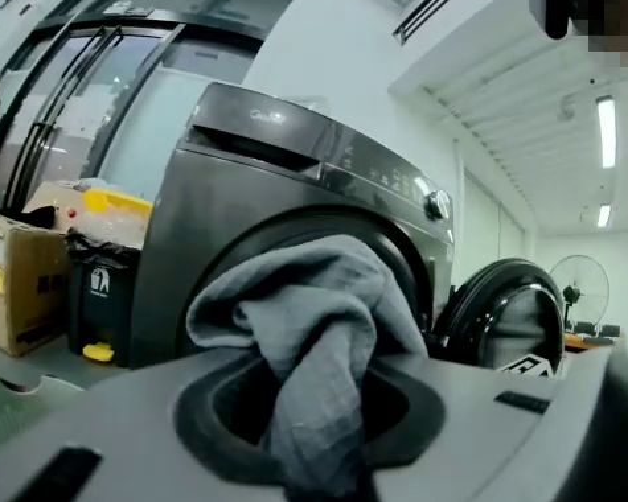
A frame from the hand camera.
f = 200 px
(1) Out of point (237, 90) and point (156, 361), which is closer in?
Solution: Point (156, 361) is closer to the camera.
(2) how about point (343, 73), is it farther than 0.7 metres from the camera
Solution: Yes.
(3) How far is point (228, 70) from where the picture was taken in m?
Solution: Close to 1.30 metres.
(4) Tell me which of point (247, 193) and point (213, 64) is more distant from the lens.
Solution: Probably point (213, 64).
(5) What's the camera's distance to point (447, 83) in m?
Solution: Its depth is about 1.43 metres.
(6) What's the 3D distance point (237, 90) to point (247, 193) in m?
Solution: Straight line: 0.17 metres.
